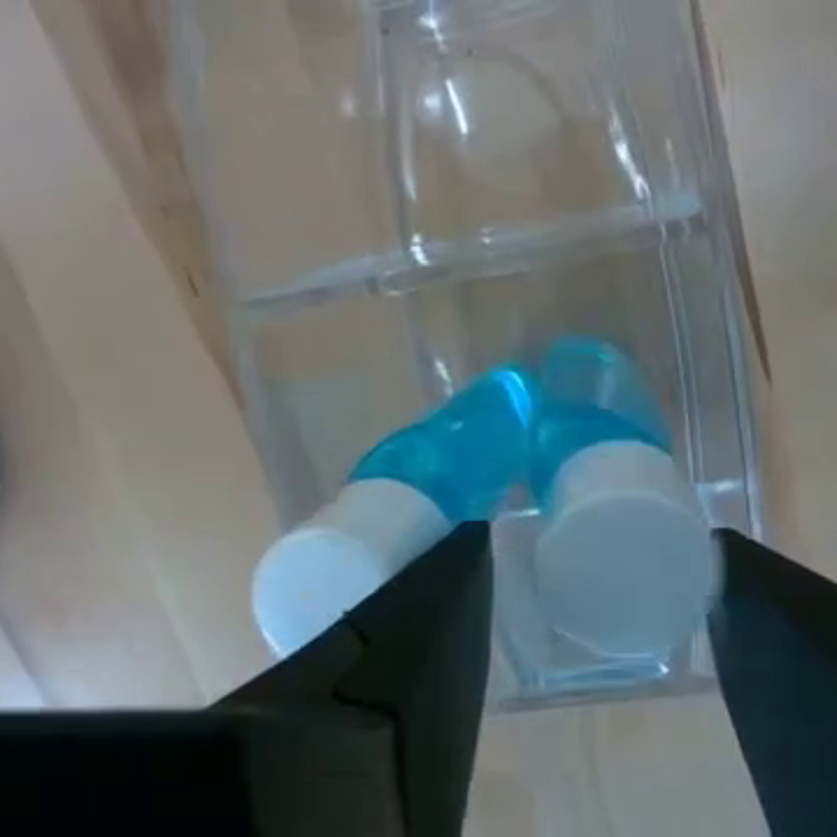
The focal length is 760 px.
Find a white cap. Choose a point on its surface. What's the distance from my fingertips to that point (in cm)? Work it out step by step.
Where the fingertips would meet: pixel (598, 557), depth ≈ 11.0 cm
White cap: pixel (324, 568), depth ≈ 9.3 cm
Ahead = object depth - fingertip depth = 9.3 - 11.0 = -1.7 cm
Right of the fingertips ≈ -3.5 cm
Down from the fingertips ≈ -0.1 cm
Straight-line distance = √(ahead² + right² + down²) = √((-1.7)² + (-3.5)² + (-0.1)²) = 3.9 cm
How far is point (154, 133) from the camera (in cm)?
17.3
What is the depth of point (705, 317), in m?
0.17
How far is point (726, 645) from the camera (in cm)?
9.4
